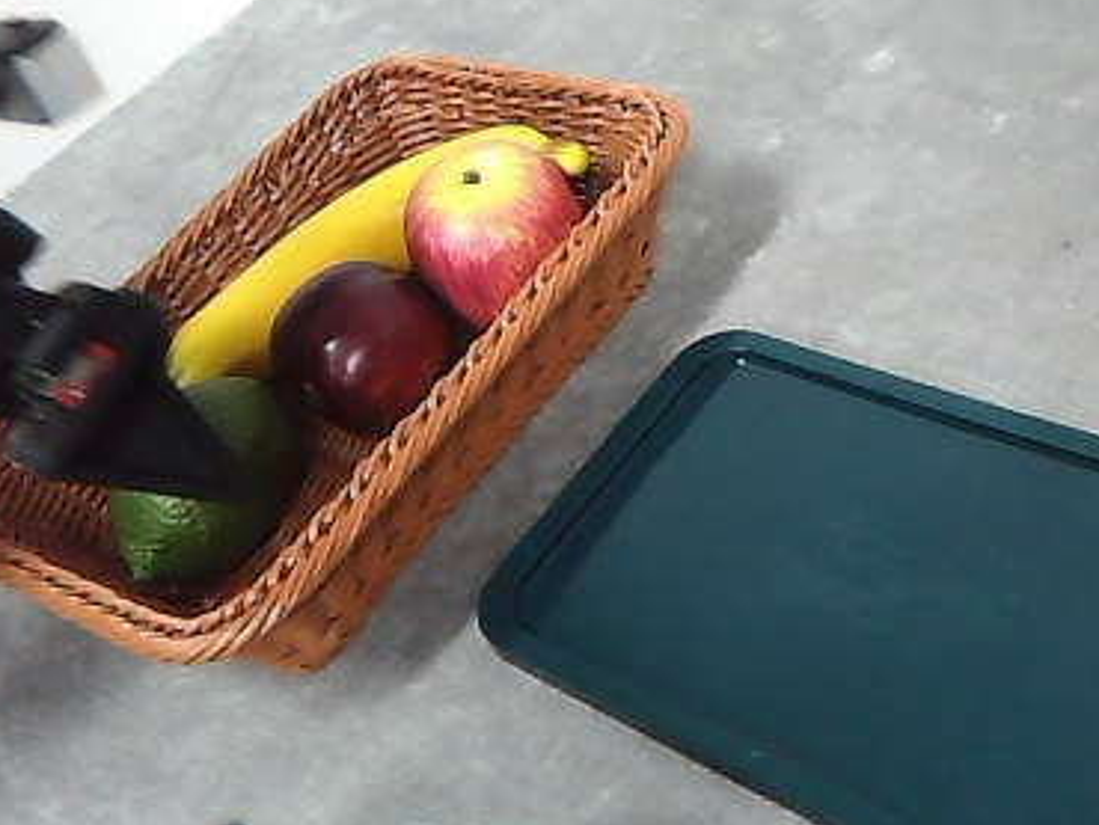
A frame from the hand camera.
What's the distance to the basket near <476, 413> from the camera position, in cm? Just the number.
48.4
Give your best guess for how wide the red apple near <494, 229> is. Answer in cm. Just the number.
6.7
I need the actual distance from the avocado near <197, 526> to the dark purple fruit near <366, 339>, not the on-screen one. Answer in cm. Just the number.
8.9
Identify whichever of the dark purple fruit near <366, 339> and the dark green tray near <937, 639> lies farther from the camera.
dark purple fruit
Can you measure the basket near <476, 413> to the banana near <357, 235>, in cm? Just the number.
11.9
